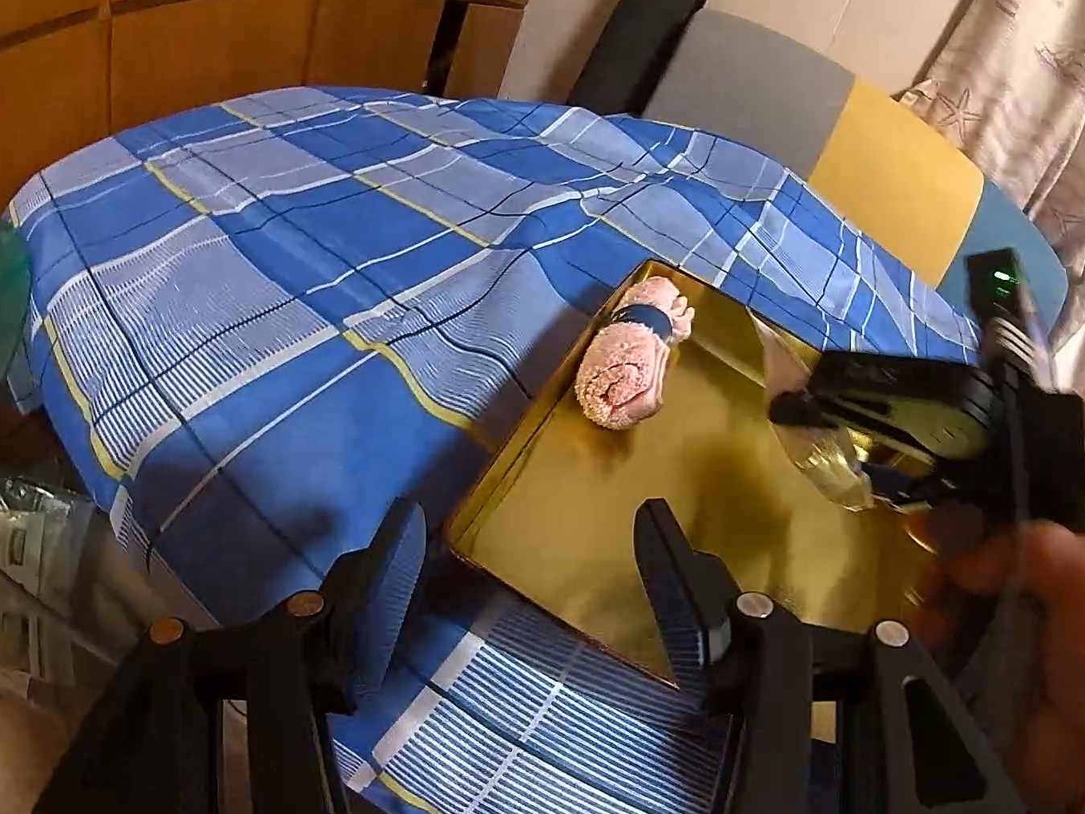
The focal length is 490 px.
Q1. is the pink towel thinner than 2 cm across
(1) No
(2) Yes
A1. (1)

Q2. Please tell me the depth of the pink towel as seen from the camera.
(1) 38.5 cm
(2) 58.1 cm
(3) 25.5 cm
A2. (3)

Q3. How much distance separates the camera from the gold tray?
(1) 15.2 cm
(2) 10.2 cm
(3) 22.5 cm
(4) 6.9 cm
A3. (3)

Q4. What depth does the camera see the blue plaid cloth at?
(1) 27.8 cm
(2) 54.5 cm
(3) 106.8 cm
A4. (1)

